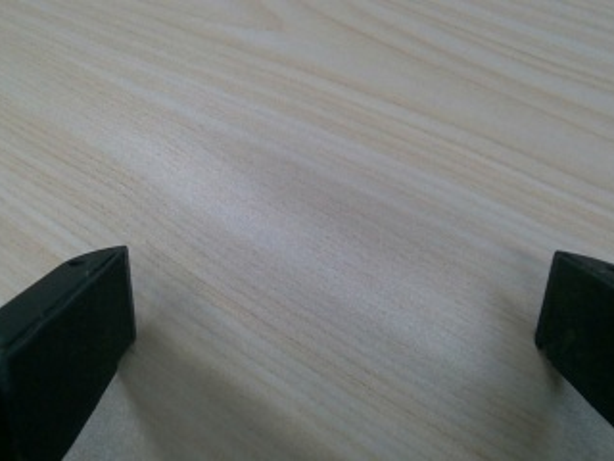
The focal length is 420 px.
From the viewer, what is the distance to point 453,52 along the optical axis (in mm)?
142

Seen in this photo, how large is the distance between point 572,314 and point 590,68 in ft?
0.34

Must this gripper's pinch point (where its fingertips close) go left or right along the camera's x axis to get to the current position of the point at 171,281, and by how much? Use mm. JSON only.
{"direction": "left", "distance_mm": 39}

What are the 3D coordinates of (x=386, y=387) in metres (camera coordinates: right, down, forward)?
(0.018, 0.035, 0.094)

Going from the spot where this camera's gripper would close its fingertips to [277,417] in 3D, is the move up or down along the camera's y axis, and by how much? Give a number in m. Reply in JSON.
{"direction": "down", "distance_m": 0.034}

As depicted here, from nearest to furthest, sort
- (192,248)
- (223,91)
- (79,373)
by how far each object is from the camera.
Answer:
1. (79,373)
2. (192,248)
3. (223,91)

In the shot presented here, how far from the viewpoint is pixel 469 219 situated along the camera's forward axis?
4.47 inches

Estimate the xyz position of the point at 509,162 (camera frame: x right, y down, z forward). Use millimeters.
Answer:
(59, -20, 123)

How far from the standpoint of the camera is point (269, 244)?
0.11 m

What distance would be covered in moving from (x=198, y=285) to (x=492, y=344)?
0.07m

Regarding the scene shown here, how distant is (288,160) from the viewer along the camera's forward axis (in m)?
0.12

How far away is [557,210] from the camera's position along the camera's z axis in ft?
0.38

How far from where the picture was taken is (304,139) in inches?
4.87

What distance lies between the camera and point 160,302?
0.10 metres

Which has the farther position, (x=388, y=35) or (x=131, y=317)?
(x=388, y=35)

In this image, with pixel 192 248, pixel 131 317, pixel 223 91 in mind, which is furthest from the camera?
pixel 223 91

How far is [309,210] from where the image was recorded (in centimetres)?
11.3

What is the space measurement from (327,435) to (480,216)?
6.9 cm

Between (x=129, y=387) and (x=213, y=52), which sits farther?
(x=213, y=52)

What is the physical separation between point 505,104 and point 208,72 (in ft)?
0.31

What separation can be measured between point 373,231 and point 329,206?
1.4 centimetres

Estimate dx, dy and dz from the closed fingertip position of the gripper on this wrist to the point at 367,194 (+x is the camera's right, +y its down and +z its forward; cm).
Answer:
(1.2, -1.6, 0.3)

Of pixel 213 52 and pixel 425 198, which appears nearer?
pixel 425 198

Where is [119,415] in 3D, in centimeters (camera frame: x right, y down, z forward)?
(-4.1, 4.0, 8.9)

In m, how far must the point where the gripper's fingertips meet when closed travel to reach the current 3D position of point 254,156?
0.04

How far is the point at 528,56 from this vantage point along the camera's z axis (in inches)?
5.62

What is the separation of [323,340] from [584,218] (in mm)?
79
